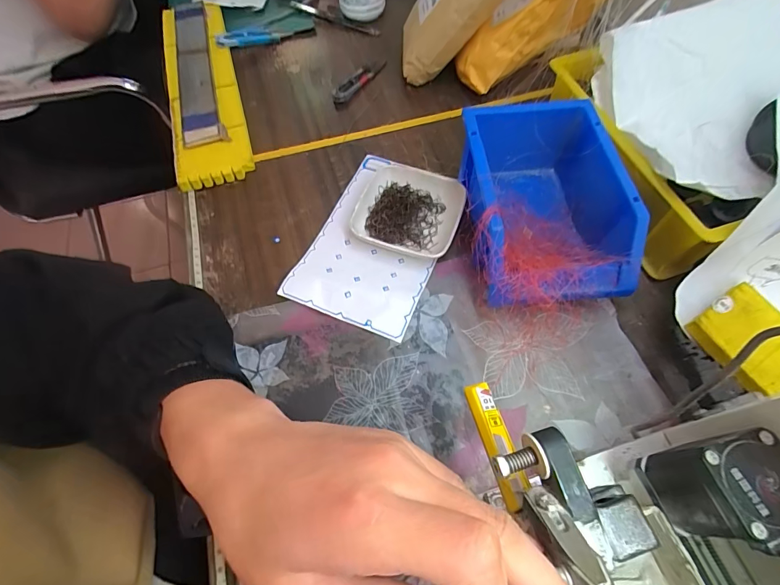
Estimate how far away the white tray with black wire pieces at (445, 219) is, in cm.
38.9
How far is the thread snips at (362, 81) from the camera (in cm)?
50.1
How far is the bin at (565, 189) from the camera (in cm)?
35.0
